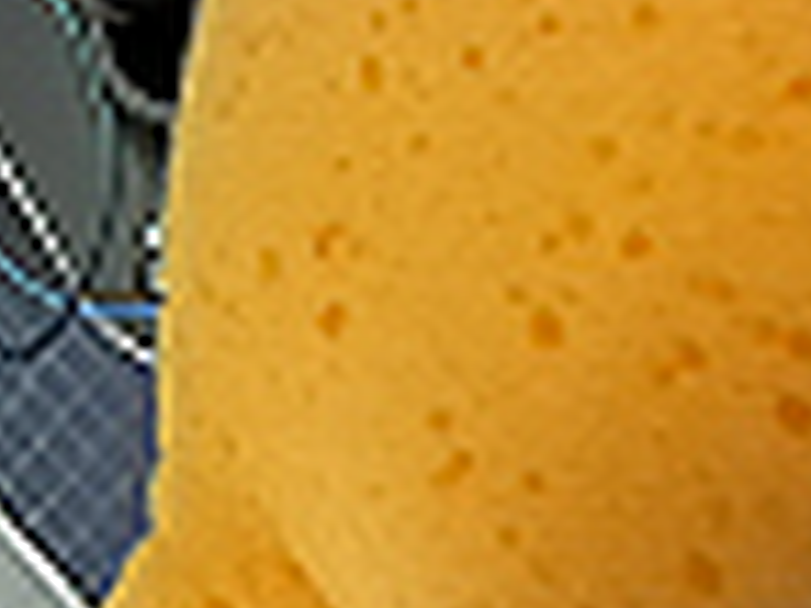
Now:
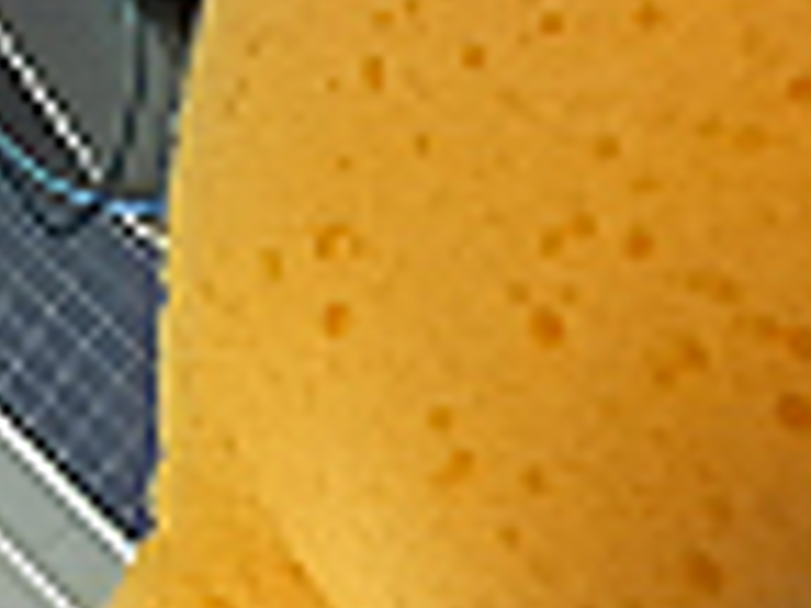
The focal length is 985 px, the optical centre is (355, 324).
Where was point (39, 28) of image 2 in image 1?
[26, 140]
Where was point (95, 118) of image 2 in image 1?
[74, 222]
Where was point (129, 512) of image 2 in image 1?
[95, 577]
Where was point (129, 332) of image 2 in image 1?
[104, 407]
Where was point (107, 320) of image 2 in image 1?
[83, 392]
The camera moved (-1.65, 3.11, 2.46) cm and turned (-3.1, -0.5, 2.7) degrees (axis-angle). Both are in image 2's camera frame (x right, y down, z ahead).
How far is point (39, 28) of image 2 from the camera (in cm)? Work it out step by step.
In image 1: (26, 140)
Lens distortion: small
Without the rotation = (26, 140) rotated by (3.1, 0.5, -2.7) degrees = (22, 101)
Disparity in y = 101 - 28 = 73 px
Pixels from centre = 101 - 324 = -223 px
Depth = (focal length × move down - pixels from centre × move ahead) / disparity = (985 × 3.11 - (-223) × 2.46) / 73 = (3063.35 - (-548.58)) / 73 = 3611.93 / 73 = 49.5 cm
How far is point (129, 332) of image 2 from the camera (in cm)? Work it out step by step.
In image 1: (104, 407)
Lens distortion: small
Without the rotation = (104, 407) rotated by (3.1, 0.5, -2.7) degrees = (117, 365)
Disparity in y = 365 - 332 = 33 px
Pixels from centre = 365 - 324 = 41 px
Depth = (focal length × move down - pixels from centre × move ahead) / disparity = (985 × 3.11 - 41 × 2.46) / 33 = (3063.35 - 100.86) / 33 = 2962.49 / 33 = 89.8 cm
